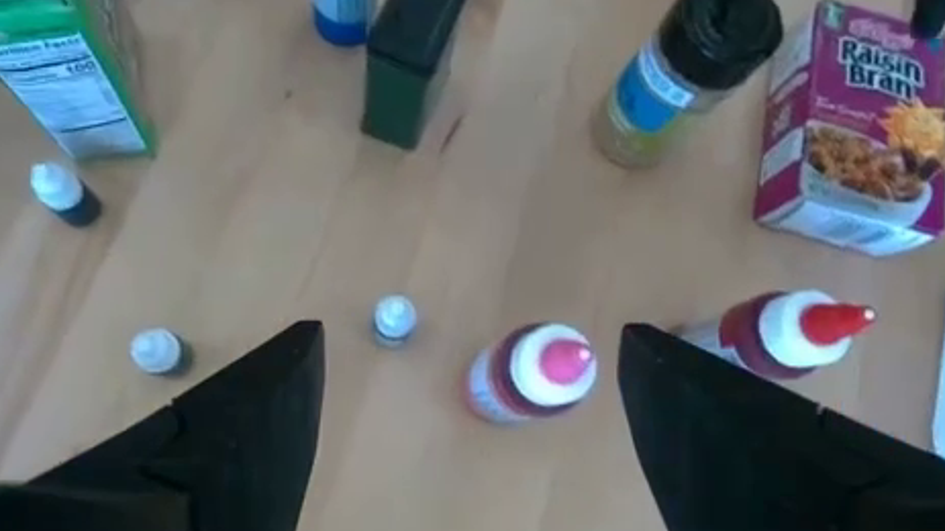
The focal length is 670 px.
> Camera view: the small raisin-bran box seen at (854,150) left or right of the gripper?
right
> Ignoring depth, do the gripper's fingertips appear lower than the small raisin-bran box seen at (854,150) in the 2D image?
yes
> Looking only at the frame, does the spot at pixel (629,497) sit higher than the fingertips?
no
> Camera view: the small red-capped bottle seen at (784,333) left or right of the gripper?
right
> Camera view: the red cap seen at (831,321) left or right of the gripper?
right
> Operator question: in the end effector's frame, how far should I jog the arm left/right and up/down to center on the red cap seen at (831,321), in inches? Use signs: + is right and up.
5.3, -2.0
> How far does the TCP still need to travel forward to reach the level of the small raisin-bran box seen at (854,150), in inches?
9.0
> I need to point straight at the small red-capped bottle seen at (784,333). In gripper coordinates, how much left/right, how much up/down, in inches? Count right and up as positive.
4.9, -2.4
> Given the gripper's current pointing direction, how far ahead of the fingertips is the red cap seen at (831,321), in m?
0.110
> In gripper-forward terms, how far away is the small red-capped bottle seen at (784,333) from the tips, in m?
0.120
